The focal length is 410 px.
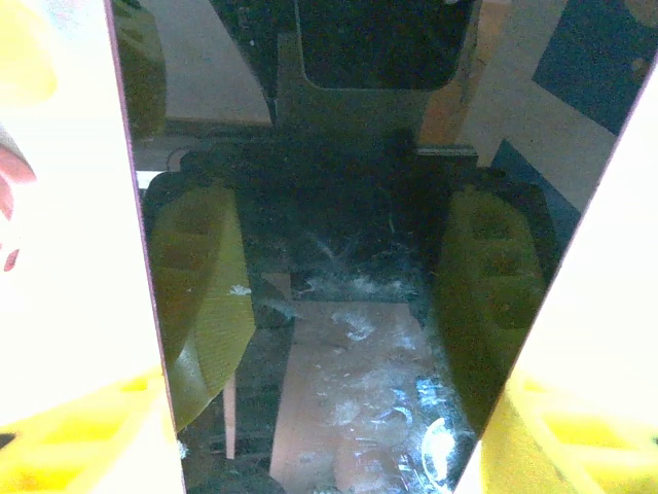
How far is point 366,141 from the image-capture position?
0.203 ft

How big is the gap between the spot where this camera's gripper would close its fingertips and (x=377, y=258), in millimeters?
40

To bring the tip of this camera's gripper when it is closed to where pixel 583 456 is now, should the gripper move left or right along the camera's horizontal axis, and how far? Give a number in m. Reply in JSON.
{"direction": "right", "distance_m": 0.036}

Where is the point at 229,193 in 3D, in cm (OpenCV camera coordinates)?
(-1.6, -0.9, 6.6)

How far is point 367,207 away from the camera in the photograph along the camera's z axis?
67mm

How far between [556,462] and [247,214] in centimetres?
6.0

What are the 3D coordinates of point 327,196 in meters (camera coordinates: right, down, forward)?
(0.000, -0.008, 0.066)

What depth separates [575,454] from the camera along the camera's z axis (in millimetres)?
58

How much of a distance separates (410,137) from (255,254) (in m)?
0.03

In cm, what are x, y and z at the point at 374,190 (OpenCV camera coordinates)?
(0.8, -0.9, 6.5)

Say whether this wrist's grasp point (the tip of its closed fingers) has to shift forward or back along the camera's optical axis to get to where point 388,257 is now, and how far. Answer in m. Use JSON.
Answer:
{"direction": "back", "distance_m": 0.023}

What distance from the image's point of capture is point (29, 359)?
0.583ft

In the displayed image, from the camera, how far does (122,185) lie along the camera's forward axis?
0.458 feet

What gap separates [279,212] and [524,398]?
5.4 cm

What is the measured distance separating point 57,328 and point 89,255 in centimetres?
4.2

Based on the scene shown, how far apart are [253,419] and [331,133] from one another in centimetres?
6.4

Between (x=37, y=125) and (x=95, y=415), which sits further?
(x=37, y=125)

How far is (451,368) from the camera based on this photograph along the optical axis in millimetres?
81

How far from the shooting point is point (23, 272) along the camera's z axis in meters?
0.16

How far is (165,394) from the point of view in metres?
0.07

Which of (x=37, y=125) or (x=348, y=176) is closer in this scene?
(x=348, y=176)

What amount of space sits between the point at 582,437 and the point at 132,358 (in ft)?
0.52

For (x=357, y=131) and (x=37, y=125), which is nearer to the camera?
(x=357, y=131)

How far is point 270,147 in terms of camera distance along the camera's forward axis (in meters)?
0.06

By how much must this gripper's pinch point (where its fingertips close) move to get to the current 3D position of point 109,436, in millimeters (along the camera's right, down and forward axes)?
(-37, -2, -28)
